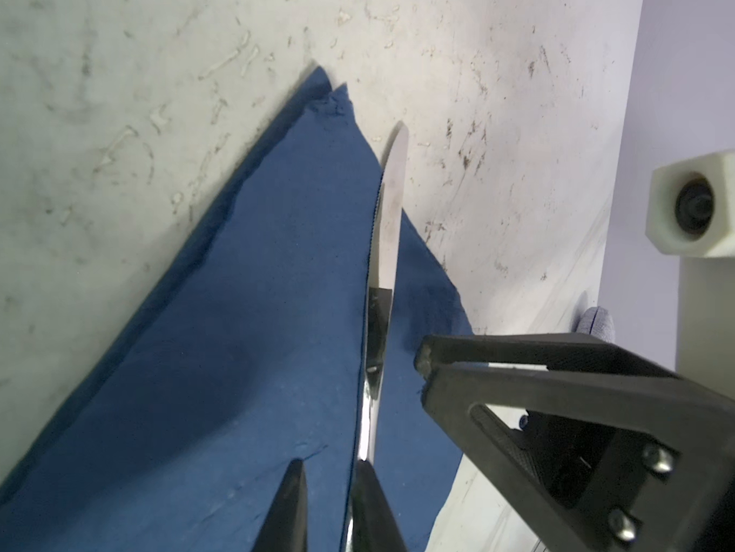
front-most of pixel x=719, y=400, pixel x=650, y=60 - pixel x=719, y=400
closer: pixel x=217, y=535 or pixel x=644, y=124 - pixel x=217, y=535
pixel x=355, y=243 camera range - 13.5 cm
